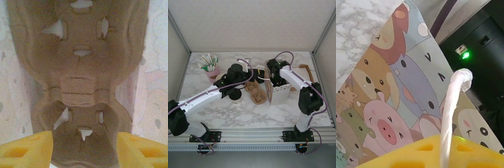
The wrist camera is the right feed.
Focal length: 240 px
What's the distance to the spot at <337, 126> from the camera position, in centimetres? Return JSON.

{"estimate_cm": 29.1}

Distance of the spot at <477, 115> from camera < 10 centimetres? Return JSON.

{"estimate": false}

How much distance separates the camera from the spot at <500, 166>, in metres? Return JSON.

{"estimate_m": 0.068}

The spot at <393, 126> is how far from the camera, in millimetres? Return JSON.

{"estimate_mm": 220}

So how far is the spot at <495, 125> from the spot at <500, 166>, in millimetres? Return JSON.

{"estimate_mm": 122}

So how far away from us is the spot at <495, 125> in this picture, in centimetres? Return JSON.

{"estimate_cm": 18.5}

